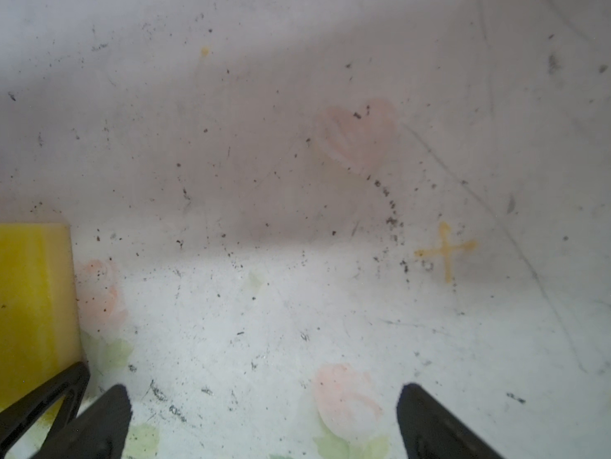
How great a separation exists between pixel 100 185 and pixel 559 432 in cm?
26.8

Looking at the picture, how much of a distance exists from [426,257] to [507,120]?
64mm

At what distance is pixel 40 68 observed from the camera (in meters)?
0.146

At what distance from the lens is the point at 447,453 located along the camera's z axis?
75mm

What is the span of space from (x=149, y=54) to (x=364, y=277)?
0.159 meters

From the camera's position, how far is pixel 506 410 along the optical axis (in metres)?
0.150

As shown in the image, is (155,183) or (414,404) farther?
(155,183)

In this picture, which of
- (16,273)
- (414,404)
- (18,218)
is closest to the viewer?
(414,404)

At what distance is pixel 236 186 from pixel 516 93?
13.1 cm

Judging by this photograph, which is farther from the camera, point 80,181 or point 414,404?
point 80,181

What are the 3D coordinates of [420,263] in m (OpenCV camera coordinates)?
(0.055, 0.016, 0.145)

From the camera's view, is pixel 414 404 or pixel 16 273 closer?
pixel 414 404

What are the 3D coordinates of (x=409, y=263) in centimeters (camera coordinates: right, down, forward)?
(5.0, 1.6, 14.6)

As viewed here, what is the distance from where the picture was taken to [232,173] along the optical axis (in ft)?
0.479

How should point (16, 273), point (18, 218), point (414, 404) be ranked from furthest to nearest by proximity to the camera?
point (18, 218) → point (16, 273) → point (414, 404)

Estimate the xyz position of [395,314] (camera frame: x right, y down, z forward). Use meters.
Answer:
(0.044, 0.041, 0.149)

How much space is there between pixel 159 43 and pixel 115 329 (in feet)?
0.522

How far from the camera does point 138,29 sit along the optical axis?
141 mm

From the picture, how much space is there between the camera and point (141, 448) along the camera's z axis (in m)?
0.166

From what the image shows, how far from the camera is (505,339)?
0.482 feet

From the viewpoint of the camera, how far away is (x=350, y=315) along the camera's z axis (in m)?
0.150

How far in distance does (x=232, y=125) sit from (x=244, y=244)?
59mm

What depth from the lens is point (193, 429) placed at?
0.533ft
